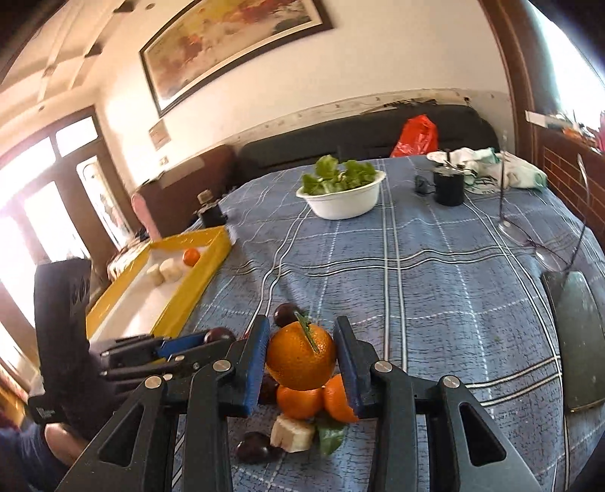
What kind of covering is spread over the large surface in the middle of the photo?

A blue cloth with pale lines

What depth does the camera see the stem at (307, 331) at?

about 4.2 in

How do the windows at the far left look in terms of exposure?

Very bright and overexposed

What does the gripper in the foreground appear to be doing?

Grasping an orange fruit

